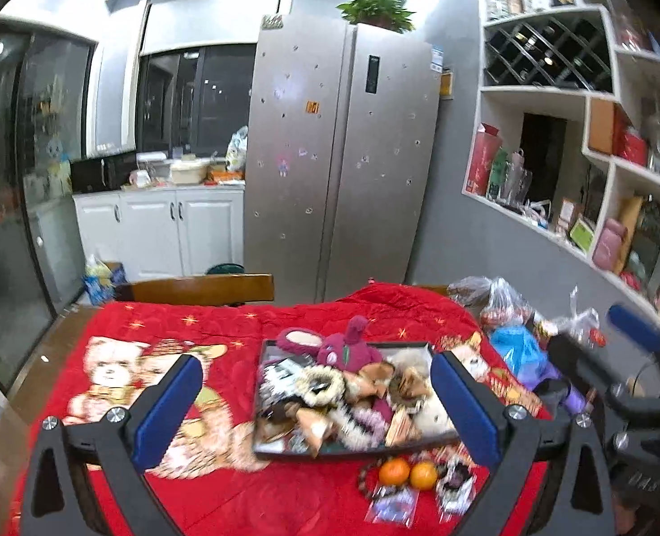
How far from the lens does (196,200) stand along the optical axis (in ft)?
5.00

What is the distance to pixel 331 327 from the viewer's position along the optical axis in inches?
22.18

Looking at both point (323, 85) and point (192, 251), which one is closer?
point (323, 85)

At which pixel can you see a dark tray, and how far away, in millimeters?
(350, 453), 286 millimeters

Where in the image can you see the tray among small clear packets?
(362, 427)

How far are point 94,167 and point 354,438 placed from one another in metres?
2.02

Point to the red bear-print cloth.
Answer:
(234, 503)

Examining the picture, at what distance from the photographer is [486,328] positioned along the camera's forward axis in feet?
1.99

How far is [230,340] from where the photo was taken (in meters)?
0.49

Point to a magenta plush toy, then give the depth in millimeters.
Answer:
(347, 346), 415 millimeters

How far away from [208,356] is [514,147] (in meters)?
1.44

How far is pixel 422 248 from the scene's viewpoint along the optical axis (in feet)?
4.80

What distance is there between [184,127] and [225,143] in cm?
38.5

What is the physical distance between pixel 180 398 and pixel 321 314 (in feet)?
1.69

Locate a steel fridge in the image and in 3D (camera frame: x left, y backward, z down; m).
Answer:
[337,153], at (-0.037, -1.181, -0.522)

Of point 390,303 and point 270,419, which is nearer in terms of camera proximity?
point 270,419

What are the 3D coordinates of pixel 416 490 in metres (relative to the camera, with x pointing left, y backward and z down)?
(-0.120, -0.264, 0.292)

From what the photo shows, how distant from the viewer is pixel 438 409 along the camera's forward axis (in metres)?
0.33

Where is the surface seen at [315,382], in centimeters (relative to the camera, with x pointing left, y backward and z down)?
(1.8, -34.8, 15.5)

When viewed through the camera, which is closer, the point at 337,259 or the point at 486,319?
the point at 486,319

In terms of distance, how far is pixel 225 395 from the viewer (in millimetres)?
376

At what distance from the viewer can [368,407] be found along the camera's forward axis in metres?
0.35
